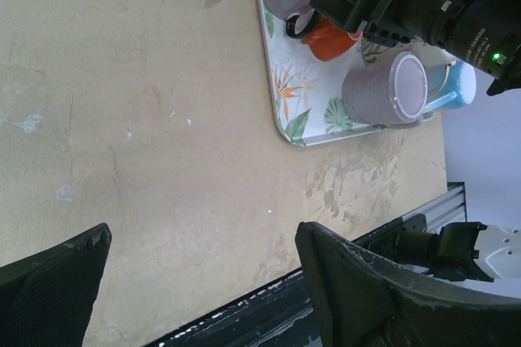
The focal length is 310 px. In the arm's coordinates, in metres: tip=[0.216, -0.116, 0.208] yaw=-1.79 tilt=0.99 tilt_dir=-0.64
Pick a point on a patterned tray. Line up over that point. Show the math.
Patterned tray: pixel (314, 122)
Spot straight below the gripper: (115, 206)
Gap right in the image ≈ 0.282 m
Gap up in the image ≈ 0.117 m
Image right, in the arm's axes = (cos(yaw), sin(yaw)) = (cos(-1.79), sin(-1.79)) = (-0.217, -0.976)
Image up, in the arm's axes = (-sin(yaw), cos(yaw)) = (0.976, -0.217)
Move = gap right * image right + gap up * image up = 0.282 * (-0.217, -0.976) + 0.117 * (0.976, -0.217) = (0.053, -0.301) m
Target = tip + move = (0.216, -0.116) + (0.053, -0.301) = (0.269, -0.417) m
Distance to move = sqrt(0.053^2 + (-0.301)^2) = 0.306 m
Lined up already (within 0.02 m)? 0.306 >= 0.02, so no
